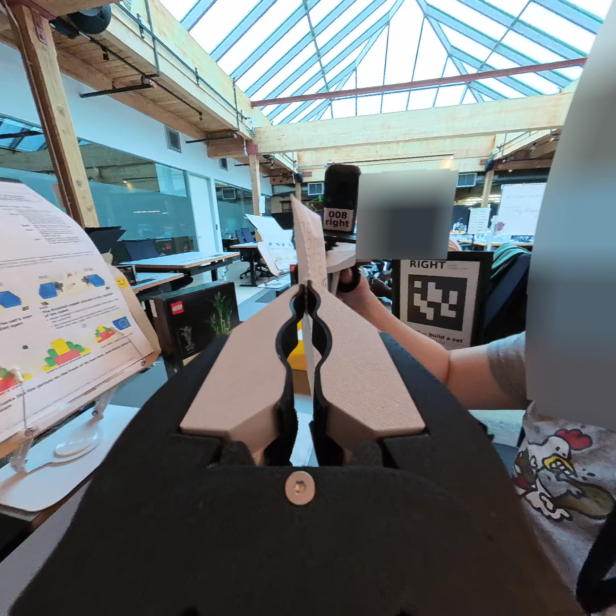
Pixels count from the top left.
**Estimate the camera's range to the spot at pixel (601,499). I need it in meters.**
0.245 meters

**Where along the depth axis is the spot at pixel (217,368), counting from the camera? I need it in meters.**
0.082 meters

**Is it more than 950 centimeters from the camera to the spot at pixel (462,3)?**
No

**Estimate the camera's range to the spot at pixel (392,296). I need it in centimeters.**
80.7 centimeters

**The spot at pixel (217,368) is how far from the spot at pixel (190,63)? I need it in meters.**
5.952 meters

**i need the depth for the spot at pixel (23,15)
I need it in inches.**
83.1 inches

